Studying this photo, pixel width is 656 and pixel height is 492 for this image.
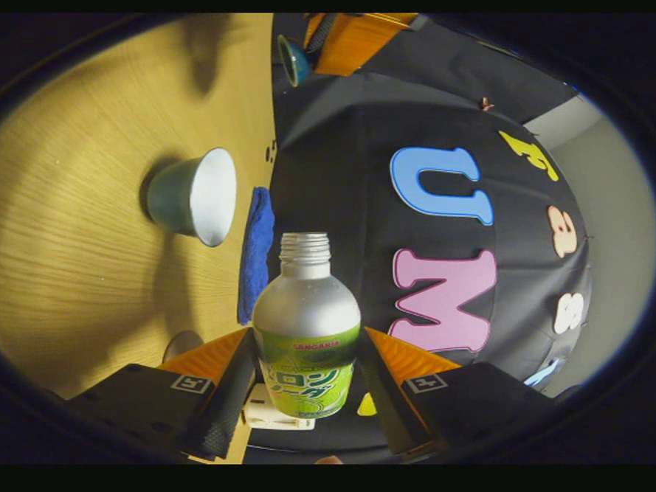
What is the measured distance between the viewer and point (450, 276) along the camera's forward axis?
586 millimetres

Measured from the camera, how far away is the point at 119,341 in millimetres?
85

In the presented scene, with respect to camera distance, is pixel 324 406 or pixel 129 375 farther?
pixel 324 406

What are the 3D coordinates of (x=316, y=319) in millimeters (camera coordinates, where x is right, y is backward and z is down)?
(-5, -112, 40)

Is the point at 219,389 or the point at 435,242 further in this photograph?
the point at 435,242

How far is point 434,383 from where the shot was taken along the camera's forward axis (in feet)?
0.236

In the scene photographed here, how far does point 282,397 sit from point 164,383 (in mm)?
86

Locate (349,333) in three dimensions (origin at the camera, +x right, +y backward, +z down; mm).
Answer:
(12, -120, 51)

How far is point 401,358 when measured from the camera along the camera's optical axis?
102 millimetres

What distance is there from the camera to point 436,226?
1.978 feet

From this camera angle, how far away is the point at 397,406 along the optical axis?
0.227ft

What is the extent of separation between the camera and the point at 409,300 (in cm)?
58.1

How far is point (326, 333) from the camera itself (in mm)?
112

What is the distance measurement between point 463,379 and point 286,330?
0.086m

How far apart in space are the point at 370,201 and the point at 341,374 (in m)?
0.521

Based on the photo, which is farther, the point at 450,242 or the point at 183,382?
the point at 450,242

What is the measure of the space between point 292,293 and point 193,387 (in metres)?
0.071
